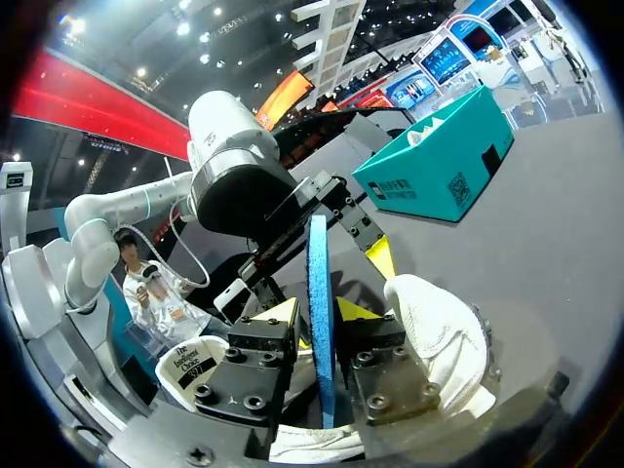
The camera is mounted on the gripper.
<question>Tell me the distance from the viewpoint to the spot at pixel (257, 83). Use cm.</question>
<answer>The camera is 505.1 centimeters from the spot at pixel (257, 83).</answer>
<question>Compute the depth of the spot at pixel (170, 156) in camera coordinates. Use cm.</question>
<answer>Approximately 494.5 centimeters.</answer>
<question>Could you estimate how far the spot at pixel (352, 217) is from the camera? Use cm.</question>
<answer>15.9 centimeters from the camera.</answer>
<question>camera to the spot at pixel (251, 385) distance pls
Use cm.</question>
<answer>The spot at pixel (251, 385) sits about 4.6 centimeters away.</answer>
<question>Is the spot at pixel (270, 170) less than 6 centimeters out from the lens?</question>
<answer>No</answer>
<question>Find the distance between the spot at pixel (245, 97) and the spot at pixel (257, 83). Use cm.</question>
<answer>Close to 60.2 centimeters.</answer>
